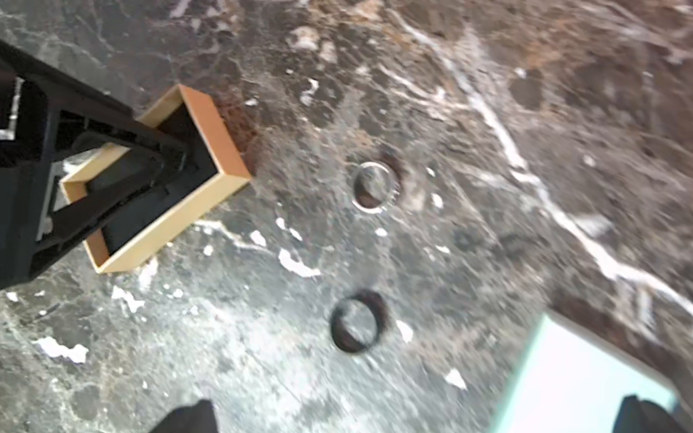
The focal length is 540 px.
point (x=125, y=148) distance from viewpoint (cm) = 23.5
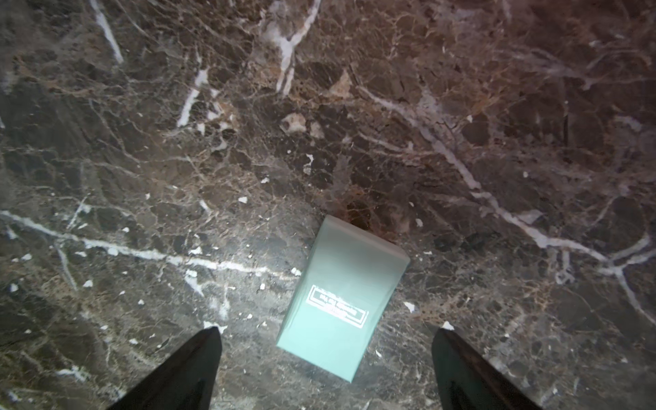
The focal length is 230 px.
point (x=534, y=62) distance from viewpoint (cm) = 12.8
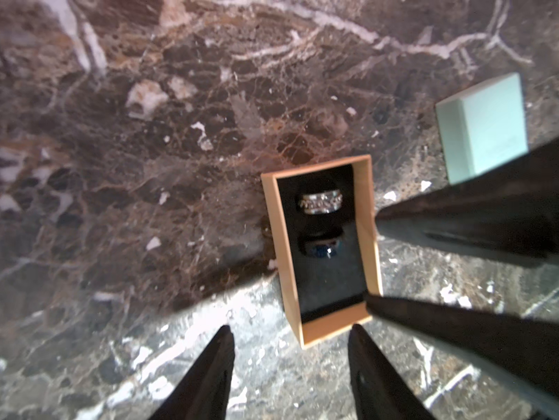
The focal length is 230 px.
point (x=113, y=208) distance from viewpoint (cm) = 10.2
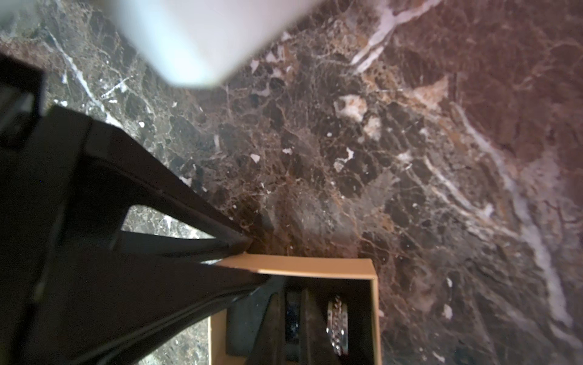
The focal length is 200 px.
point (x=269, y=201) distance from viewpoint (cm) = 11.6
